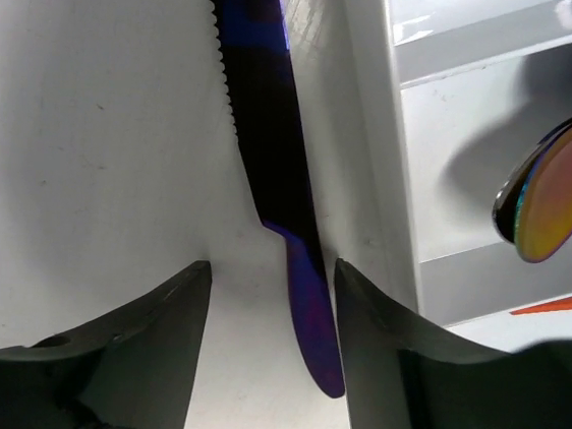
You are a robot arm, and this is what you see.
Range to point (537, 48)?
Somewhere near 8.4 centimeters.
How far away does point (91, 418) sit from the point where this was shot?
Around 6.1 centimeters.
Give me the depth of point (267, 37).
10.9 centimeters, roughly.
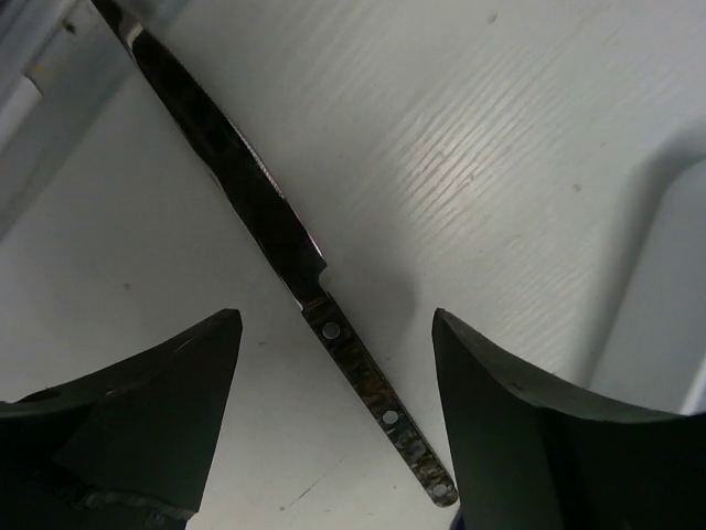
Range to point (676, 25)?
Somewhere near 14.0 centimeters.
How far away does point (145, 383) sit from the point where this was shot?
Around 8.2 centimeters.
Give me the depth of point (574, 246).
16.3 centimeters, roughly.
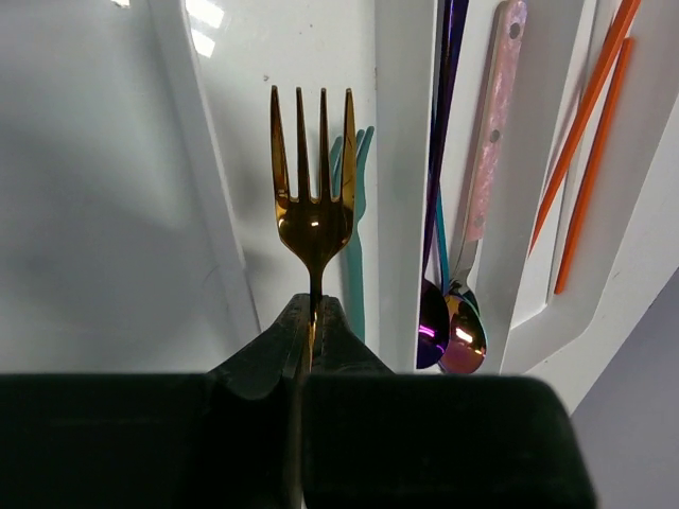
Range to point (70, 56)?
Somewhere near 11.6 centimeters.
How far away does point (197, 175) sit from the point where this was shot?
Around 14.9 centimeters.
Give me the depth of point (646, 354).
56.7 centimeters, roughly.
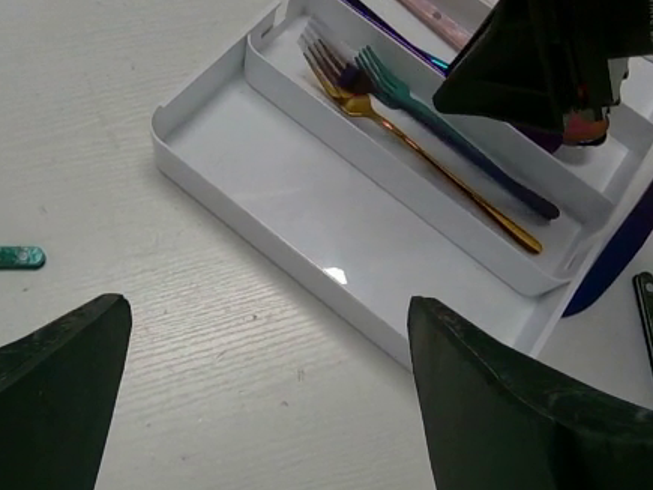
Range to point (650, 350)?
Somewhere near 41.1 centimeters.
How far away does point (29, 340) sit from the point where this was shot?
Around 10.6 centimeters.
Give me the depth of point (482, 435).
9.5 centimeters, roughly.
